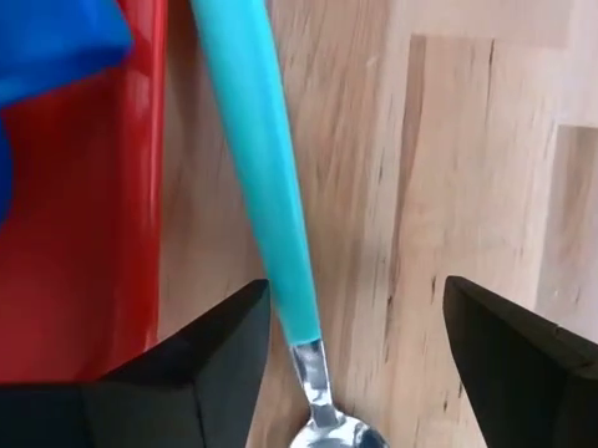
Question: Determine whether the handle at (237,39) is within 4 in of the end-effector fingertips. Write 1 for yes and 0 for no.
Answer: 1

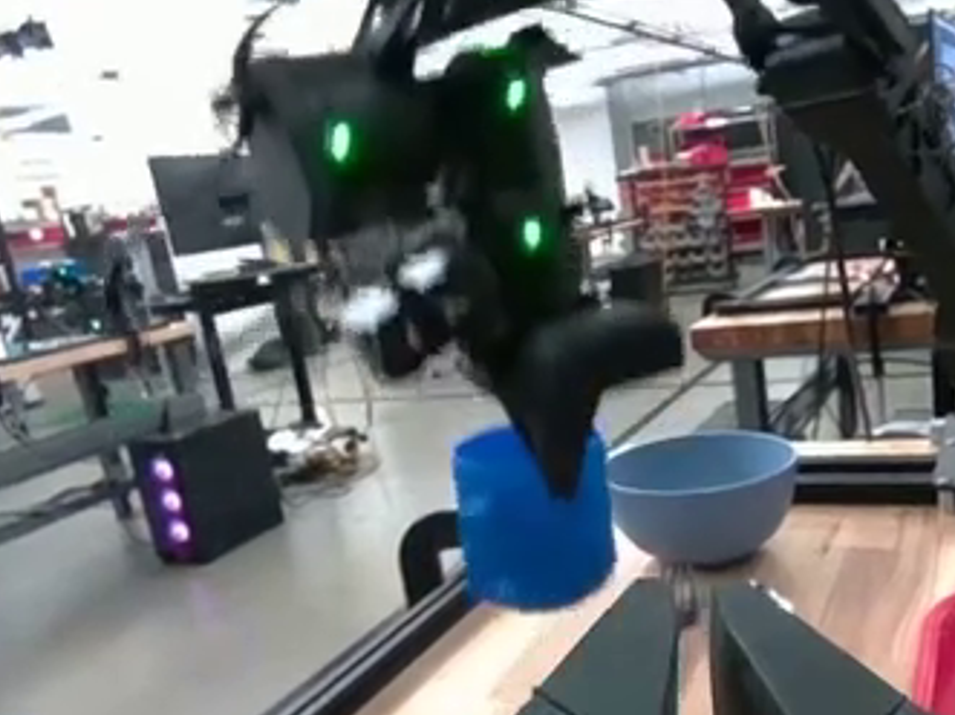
Question: Determine whether the blue cup is within 40 in of the end-effector fingertips. Write 1 for yes and 0 for no.
Answer: 1

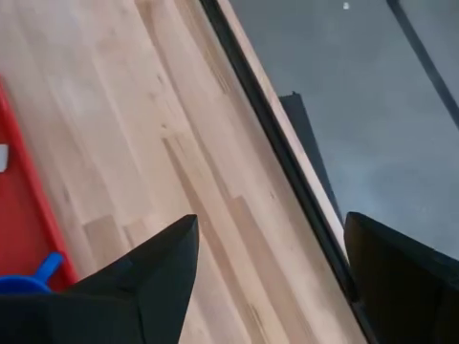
Question: Determine whether the tray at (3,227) is within 36 in of the end-effector fingertips. Write 1 for yes and 0 for no.
Answer: 1

